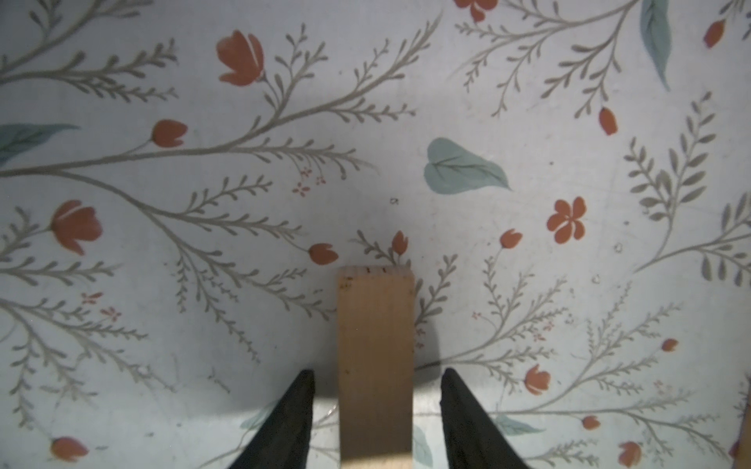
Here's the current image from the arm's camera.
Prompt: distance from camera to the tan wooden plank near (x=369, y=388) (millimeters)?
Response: roughly 82 mm

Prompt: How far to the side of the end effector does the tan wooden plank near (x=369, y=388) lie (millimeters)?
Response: left 2 mm

